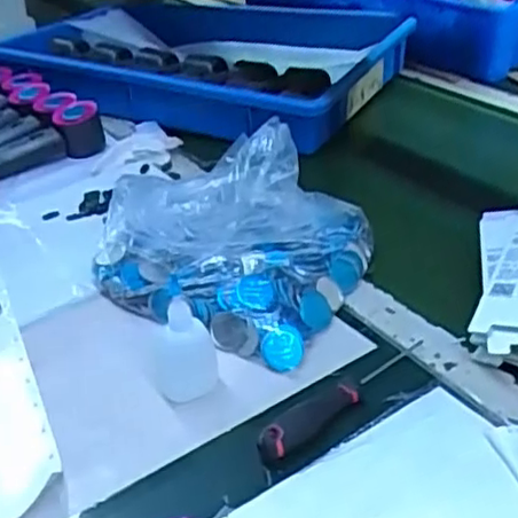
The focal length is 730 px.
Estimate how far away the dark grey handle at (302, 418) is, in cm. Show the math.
Edges: (258, 454), (355, 386)
Real size ≈ 8.1 cm
Size in pixels = sqrt((355 - 258)^2 + (454 - 386)^2) = 118 px
Distance = focal length * real size / size in pixels = 730 * 8.1 / 118 = 50.1 cm
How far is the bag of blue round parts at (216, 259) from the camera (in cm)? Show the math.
Edges: (117, 182), (359, 280)
Real size ≈ 23.9 cm
Size in pixels = sqrt((359 - 117)^2 + (280 - 182)^2) = 261 px
Distance = focal length * real size / size in pixels = 730 * 23.9 / 261 = 66.8 cm
